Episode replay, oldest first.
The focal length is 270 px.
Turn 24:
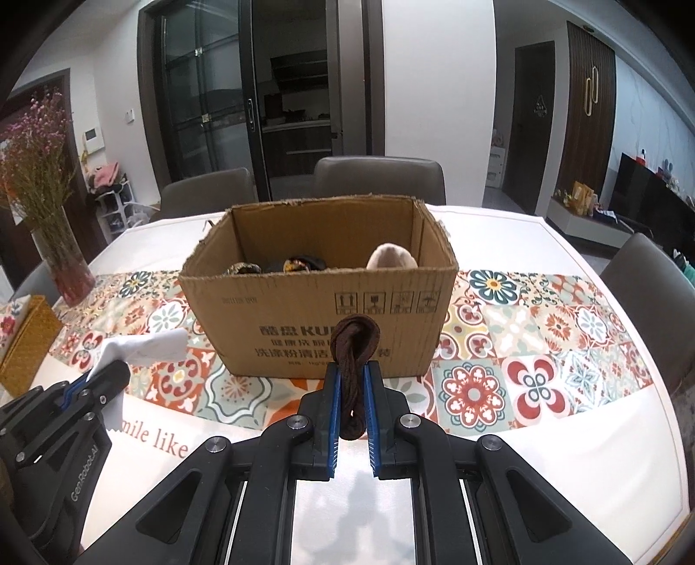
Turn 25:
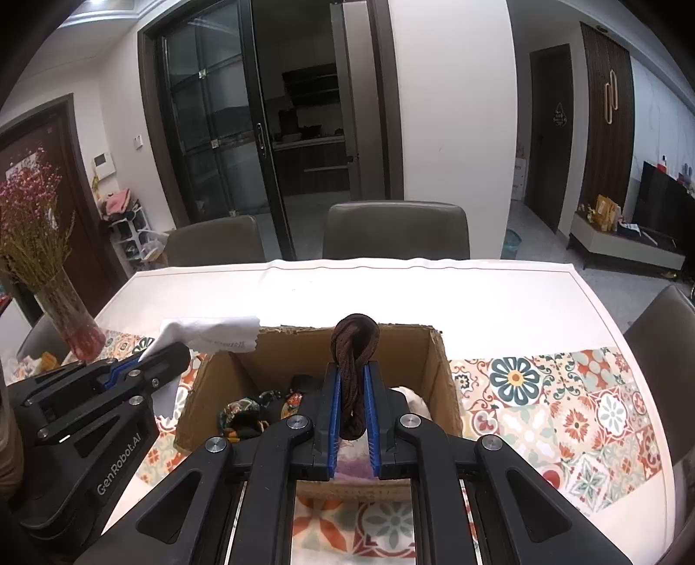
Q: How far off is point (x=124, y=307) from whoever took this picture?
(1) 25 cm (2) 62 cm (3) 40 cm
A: (2) 62 cm
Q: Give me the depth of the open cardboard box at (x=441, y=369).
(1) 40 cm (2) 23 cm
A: (2) 23 cm
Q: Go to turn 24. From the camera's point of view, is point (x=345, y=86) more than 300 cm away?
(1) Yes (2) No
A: (2) No
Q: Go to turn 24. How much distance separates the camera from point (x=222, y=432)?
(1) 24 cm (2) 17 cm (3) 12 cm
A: (1) 24 cm
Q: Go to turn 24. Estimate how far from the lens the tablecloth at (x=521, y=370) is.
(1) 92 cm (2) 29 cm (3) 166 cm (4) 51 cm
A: (2) 29 cm
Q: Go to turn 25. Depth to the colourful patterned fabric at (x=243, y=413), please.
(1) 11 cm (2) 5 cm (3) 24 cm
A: (3) 24 cm
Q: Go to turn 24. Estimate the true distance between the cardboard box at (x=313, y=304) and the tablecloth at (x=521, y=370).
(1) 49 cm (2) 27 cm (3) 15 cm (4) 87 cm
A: (2) 27 cm
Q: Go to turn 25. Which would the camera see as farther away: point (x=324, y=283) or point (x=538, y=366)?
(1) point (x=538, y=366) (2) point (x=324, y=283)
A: (2) point (x=324, y=283)
